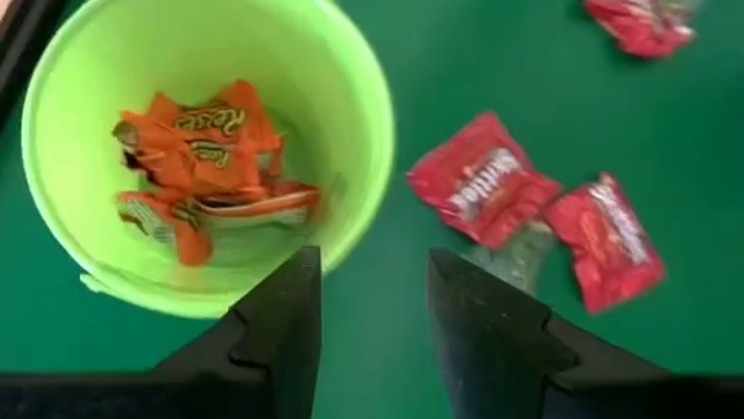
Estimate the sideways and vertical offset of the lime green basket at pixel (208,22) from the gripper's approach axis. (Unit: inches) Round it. The sideways and vertical offset from the gripper's axis to the lime green basket at pixel (208,22) is 3 in left and 2 in up.
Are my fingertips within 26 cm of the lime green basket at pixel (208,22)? yes
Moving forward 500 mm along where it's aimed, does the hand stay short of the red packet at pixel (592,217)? no
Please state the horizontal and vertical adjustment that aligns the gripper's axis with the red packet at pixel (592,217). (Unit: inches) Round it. In the end effector's frame, pointing the fingers straight at the red packet at pixel (592,217) calls for a shift of 6 in right and 3 in down.
